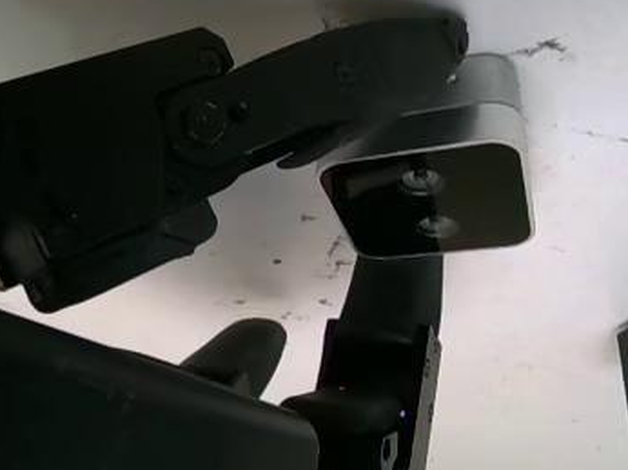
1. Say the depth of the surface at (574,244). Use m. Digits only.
0.203
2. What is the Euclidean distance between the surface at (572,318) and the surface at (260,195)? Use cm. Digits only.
12.0
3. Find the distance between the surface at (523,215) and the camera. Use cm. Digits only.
14.9
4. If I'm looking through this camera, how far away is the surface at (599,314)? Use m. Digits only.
0.241
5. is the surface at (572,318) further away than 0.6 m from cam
No.
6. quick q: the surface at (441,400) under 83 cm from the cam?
Yes.
